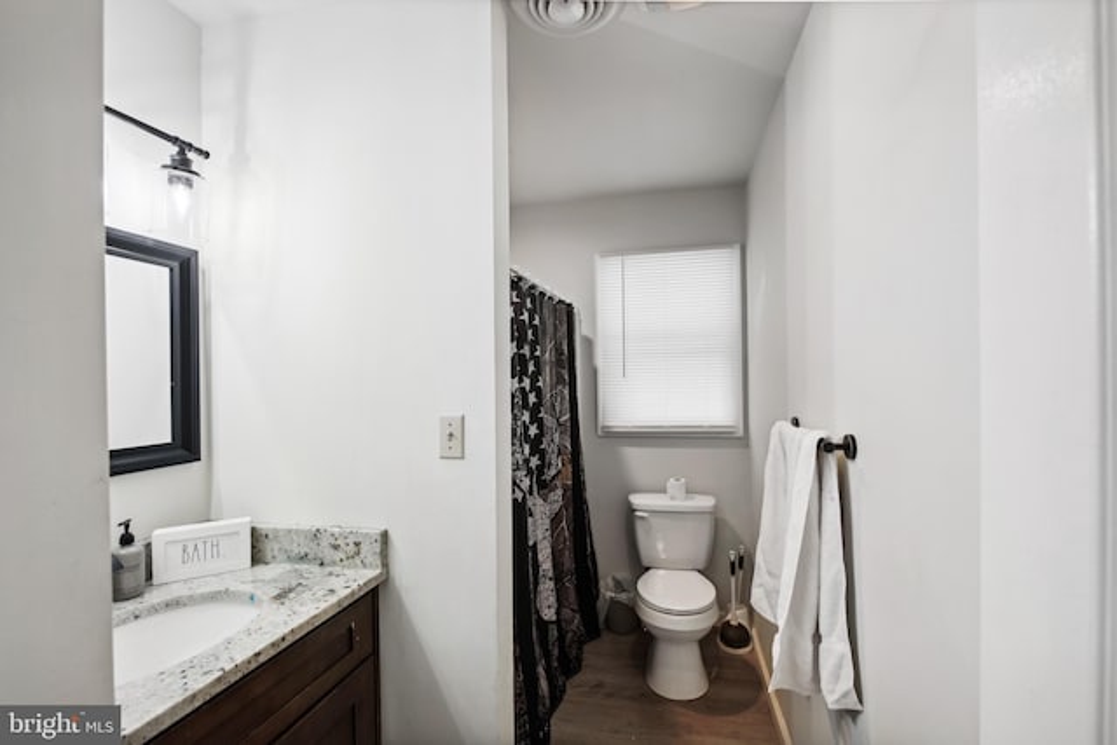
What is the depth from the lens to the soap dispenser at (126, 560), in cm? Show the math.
Edges: (128, 518), (130, 599)
Actual span across the line of sight ≈ 18.7 cm
Apparent span = √((130 - 128)² + (599 - 518)²) = 81 px
Focal length ≈ 490 px
Depth = focal length · actual span / apparent span = 490 · 18.7 / 81 = 113.1 cm
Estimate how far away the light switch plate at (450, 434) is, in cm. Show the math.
Edges: (452, 415), (452, 460)
Actual span across the line of sight ≈ 11.7 cm
Apparent span = 460 - 415 = 45 px
Depth = focal length · actual span / apparent span = 490 · 11.7 / 45 = 127.4 cm
